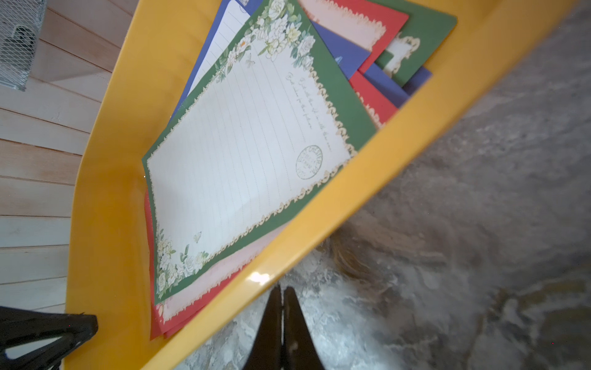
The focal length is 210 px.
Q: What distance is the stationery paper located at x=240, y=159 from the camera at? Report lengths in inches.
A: The camera is 5.9 inches from the stationery paper located at x=240, y=159.
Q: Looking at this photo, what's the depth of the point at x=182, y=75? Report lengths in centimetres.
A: Maybe 23.1 centimetres.
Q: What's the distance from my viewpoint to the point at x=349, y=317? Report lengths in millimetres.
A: It's about 107 millimetres away.
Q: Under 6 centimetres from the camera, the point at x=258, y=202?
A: no
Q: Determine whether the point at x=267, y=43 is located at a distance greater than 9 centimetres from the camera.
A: yes
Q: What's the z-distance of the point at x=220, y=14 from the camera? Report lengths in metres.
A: About 0.206 metres.
